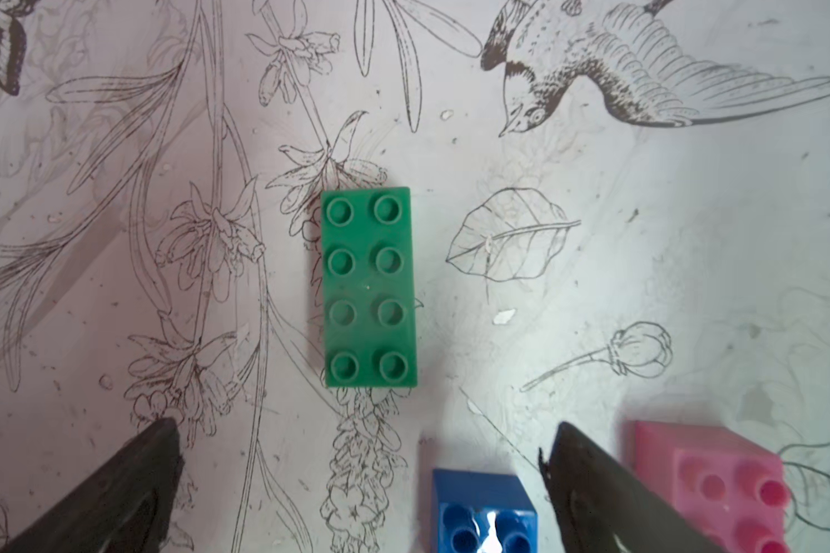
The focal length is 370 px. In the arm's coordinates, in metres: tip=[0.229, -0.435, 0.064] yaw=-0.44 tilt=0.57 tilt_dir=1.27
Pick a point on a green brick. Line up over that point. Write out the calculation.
Green brick: at (369, 286)
Going straight down, the gripper lands at: (377, 382)
Error right in the picture ≈ -0.001 m
Error up in the picture ≈ 0.035 m
Picture right, in the arm's axes = (cos(yaw), sin(yaw)) = (cos(-0.44), sin(-0.44)) = (0.905, -0.426)
Picture up, in the arm's axes = (-sin(yaw), cos(yaw)) = (0.426, 0.905)
Move = error right · picture right + error up · picture up = -0.001 · (0.905, -0.426) + 0.035 · (0.426, 0.905) = (0.014, 0.032) m
Goal = tip + move = (0.229, -0.435) + (0.014, 0.032) = (0.243, -0.403) m
Distance to move = √(0.014² + 0.032²) = 0.035 m
Lined up before moving (within 0.02 m)? 0.035 ≥ 0.02, so no
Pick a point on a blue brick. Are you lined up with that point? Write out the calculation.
Blue brick: at (483, 517)
Going straight down, the gripper lands at: (377, 382)
Error right in the picture ≈ 0.035 m
Error up in the picture ≈ -0.034 m
Picture right, in the arm's axes = (cos(yaw), sin(yaw)) = (cos(-0.44), sin(-0.44)) = (0.905, -0.426)
Picture up, in the arm's axes = (-sin(yaw), cos(yaw)) = (0.426, 0.905)
Move = error right · picture right + error up · picture up = 0.035 · (0.905, -0.426) + (-0.034) · (0.426, 0.905) = (0.017, -0.046) m
Goal = tip + move = (0.229, -0.435) + (0.017, -0.046) = (0.246, -0.481) m
Distance to move = √(0.017² + (-0.046)²) = 0.049 m
Lined up (within 0.02 m)? 0.049 ≥ 0.02, so no
